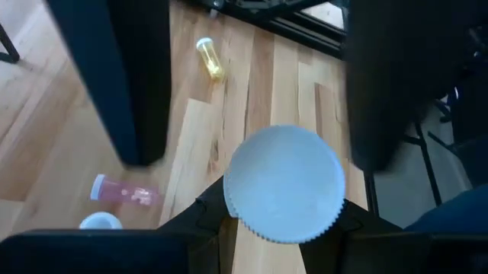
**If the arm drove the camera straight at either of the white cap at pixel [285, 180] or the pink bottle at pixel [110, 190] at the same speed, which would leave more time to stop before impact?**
the pink bottle

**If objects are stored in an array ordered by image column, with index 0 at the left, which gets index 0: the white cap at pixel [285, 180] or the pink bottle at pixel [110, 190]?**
the pink bottle

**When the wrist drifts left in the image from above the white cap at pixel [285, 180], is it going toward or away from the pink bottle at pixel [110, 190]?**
toward

